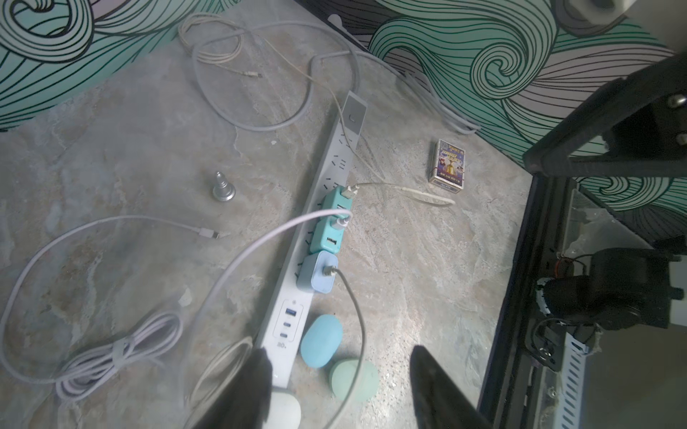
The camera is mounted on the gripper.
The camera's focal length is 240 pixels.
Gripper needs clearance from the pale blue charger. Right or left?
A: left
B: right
B
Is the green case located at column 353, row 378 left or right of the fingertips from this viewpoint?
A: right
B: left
A
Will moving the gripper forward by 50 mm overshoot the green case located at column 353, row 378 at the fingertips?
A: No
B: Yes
A
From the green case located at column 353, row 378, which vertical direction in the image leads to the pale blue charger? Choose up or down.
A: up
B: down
A
